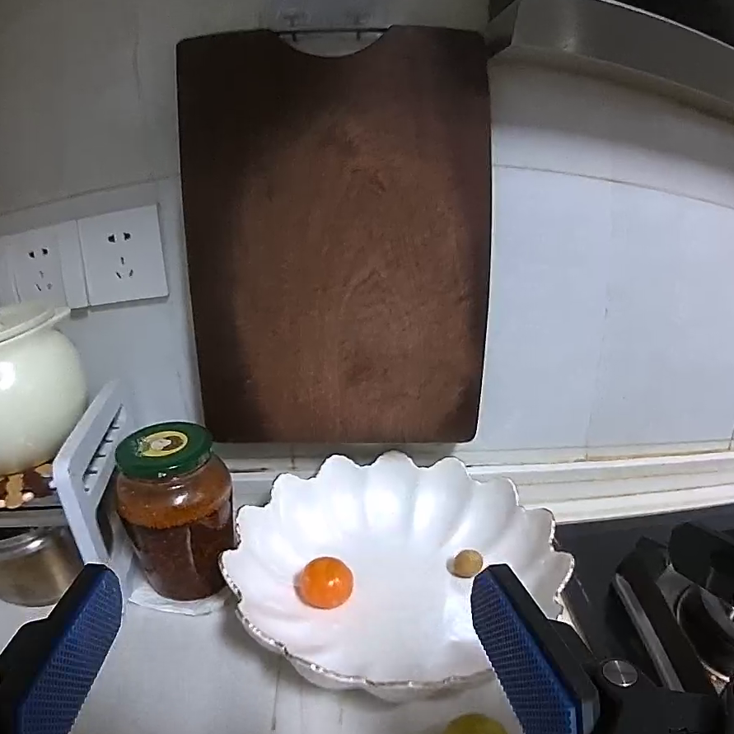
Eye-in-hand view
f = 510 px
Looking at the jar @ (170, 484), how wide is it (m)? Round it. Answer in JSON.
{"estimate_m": 0.09}
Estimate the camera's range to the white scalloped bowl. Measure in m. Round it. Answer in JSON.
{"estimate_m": 0.38}
